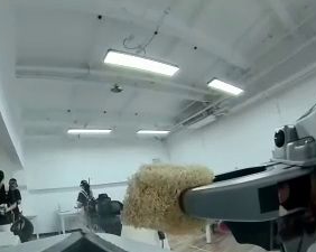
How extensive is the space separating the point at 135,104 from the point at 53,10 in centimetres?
327.9

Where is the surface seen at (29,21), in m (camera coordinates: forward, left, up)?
(1.744, 1.581, 1.563)

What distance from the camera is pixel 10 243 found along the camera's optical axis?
0.972m

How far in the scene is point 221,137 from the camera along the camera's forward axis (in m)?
5.892

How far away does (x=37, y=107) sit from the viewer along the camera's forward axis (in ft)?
11.174

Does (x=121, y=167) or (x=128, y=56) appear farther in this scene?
(x=121, y=167)

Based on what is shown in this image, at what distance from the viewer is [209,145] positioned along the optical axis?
616.8cm

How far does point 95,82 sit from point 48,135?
2494 mm

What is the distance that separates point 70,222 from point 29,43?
4.761 m

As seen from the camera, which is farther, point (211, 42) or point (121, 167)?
point (121, 167)

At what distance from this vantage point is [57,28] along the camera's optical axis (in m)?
2.070

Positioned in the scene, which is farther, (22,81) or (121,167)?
(121,167)

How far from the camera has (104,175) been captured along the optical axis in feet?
17.549

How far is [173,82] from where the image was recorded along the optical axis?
14.381 feet

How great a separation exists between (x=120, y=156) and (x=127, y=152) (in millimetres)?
323

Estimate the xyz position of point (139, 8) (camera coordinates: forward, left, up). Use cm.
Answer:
(234.0, 13.6, 170.7)

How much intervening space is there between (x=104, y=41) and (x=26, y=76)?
148.3cm

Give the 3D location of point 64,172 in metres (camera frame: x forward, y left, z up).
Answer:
(4.479, 2.761, -1.436)

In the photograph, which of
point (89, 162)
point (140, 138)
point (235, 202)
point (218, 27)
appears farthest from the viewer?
point (140, 138)

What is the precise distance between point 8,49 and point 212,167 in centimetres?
618.0

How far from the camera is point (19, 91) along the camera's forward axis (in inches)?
104.82

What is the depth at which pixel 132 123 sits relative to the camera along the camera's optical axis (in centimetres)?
546.2

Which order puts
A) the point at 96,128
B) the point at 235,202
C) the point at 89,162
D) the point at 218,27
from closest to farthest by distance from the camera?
1. the point at 235,202
2. the point at 218,27
3. the point at 96,128
4. the point at 89,162
